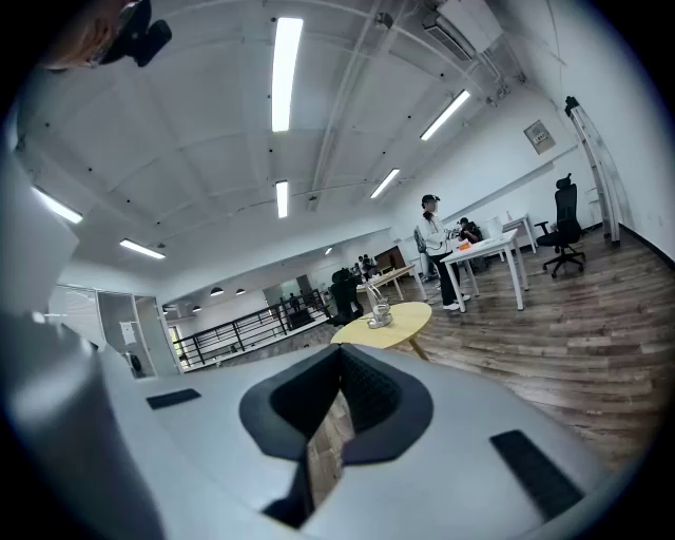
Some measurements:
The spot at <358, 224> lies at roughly 543.7 cm from the camera.
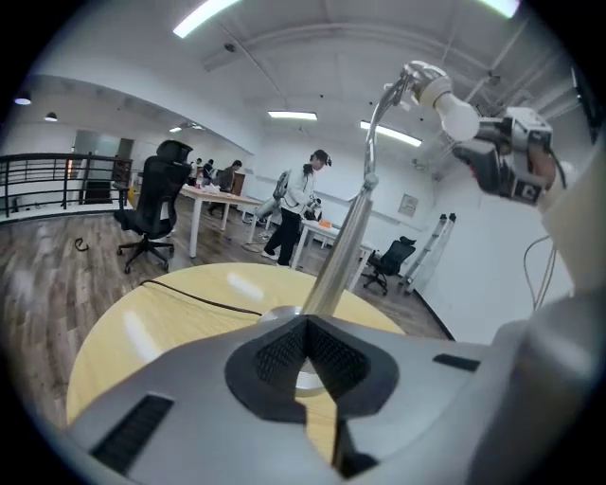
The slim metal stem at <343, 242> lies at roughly 14.5 cm from the camera.
